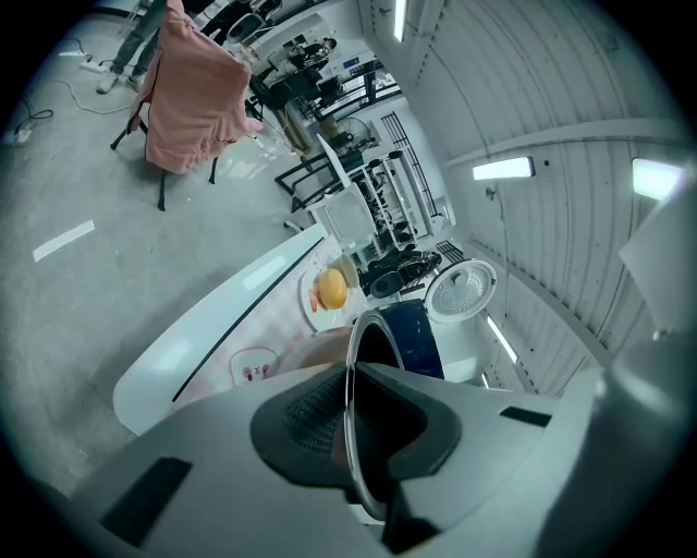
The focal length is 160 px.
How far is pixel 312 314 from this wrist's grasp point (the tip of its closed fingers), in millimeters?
215

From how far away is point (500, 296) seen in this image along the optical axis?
2658 millimetres

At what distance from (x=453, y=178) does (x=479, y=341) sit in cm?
415.9

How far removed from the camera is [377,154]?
281.0 cm

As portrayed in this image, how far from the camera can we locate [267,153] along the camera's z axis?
1725mm

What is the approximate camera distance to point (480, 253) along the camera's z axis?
2.89 m

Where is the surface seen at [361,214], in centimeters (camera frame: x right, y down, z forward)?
(11.2, -56.4, 130.7)

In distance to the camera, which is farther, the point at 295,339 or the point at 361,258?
the point at 361,258

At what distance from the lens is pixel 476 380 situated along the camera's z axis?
12.115 feet

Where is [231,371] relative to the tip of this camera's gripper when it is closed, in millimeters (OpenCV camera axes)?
(-138, 47, 40)

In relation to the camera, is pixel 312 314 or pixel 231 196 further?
pixel 231 196

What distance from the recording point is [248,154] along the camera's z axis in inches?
54.39

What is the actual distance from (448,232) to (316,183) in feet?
10.26

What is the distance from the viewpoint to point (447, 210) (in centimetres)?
359.1

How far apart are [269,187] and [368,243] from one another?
1.57m

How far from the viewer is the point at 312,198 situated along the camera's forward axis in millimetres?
1818

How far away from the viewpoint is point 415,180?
2837mm

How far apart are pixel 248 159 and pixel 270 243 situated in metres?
1.03

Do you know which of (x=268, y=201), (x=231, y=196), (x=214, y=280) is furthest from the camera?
(x=268, y=201)

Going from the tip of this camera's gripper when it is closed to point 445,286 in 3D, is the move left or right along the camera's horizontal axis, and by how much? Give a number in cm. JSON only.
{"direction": "right", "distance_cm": 30.7}

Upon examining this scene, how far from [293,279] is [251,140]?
2327mm

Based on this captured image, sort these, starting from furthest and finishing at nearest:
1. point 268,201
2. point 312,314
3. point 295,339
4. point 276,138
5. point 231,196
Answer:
point 276,138 > point 268,201 > point 231,196 > point 312,314 > point 295,339

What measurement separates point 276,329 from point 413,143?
457.5 cm

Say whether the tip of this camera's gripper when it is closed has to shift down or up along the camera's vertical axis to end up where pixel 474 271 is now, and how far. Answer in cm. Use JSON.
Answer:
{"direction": "up", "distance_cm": 8.6}

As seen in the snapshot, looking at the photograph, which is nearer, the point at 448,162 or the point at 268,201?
the point at 268,201

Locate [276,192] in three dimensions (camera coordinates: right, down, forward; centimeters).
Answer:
(-82.8, -104.4, 169.4)

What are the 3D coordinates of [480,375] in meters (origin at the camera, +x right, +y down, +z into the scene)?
(3.874, 2.716, 3.646)
